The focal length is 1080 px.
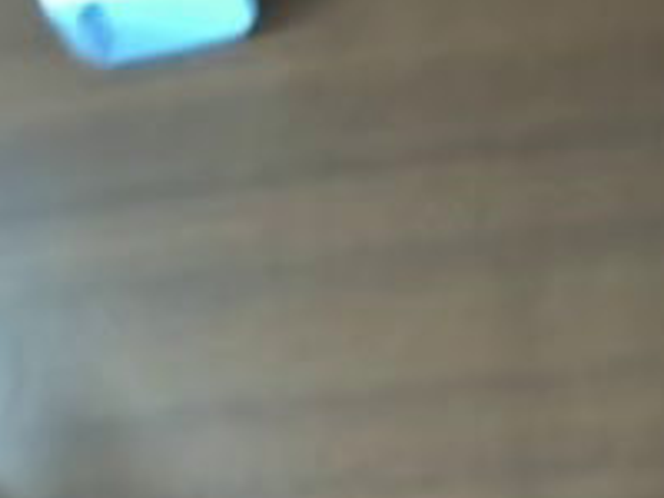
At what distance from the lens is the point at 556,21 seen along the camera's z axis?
1.565 feet

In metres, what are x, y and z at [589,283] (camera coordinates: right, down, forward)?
(0.105, 0.014, 0.435)

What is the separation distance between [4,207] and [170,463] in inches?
5.91

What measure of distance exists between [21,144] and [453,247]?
216 mm

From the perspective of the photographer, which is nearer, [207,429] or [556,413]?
[556,413]

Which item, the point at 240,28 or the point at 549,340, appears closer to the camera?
the point at 549,340

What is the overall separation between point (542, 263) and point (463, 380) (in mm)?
58

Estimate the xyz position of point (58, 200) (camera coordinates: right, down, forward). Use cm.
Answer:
(-12.6, -2.3, 50.6)

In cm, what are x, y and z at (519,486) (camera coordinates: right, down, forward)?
(7.3, 9.1, 41.7)

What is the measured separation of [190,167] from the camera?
1.625 feet

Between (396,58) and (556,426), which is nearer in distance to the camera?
(556,426)

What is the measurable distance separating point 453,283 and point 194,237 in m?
0.12

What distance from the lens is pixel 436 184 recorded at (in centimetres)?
46.5

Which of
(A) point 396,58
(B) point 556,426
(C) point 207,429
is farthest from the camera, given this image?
(A) point 396,58

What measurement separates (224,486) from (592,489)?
0.15m

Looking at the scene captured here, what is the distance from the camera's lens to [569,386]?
424 mm

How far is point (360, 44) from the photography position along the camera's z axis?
0.50 meters

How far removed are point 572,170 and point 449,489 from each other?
14.2cm

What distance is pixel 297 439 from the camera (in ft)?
1.45

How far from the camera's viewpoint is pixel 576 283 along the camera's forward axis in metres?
0.44

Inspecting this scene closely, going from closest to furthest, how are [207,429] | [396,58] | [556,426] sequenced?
[556,426], [207,429], [396,58]

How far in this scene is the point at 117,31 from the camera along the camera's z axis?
0.49m

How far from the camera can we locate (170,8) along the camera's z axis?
18.96 inches
